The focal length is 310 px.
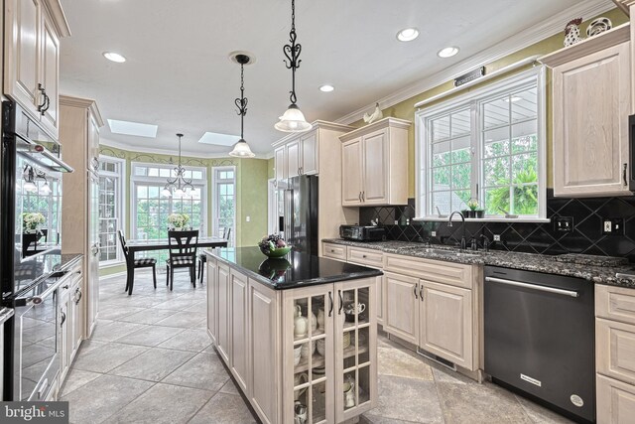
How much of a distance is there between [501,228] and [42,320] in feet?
11.1

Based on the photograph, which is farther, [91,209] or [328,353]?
[91,209]

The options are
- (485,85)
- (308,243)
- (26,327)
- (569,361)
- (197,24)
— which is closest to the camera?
(26,327)

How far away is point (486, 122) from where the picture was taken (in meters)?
3.07

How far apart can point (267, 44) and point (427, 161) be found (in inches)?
84.7

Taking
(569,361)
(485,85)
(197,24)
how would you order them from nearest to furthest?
1. (569,361)
2. (197,24)
3. (485,85)

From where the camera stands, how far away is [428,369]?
8.36 feet

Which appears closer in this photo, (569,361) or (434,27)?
(569,361)

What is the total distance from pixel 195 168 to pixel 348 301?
6689 mm

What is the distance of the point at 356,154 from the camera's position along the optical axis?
4121 millimetres

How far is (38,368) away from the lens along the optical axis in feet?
5.26

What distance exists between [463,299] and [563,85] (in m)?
1.64

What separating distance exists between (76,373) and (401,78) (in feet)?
13.6

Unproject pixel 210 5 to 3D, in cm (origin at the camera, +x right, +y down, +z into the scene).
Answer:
(-79, -152, 228)

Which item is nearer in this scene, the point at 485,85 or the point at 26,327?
the point at 26,327

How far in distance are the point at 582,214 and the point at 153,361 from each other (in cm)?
363

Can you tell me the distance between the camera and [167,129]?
552 centimetres

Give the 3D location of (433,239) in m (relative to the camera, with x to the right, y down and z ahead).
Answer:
(1.29, 0.31, 3.47)

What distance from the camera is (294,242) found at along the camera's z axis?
445 cm

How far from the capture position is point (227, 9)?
2.33 metres

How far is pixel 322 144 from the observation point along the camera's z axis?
4.23 metres

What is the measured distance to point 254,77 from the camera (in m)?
3.48

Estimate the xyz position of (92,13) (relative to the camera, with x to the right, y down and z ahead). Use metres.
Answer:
(-1.71, -1.51, 2.36)
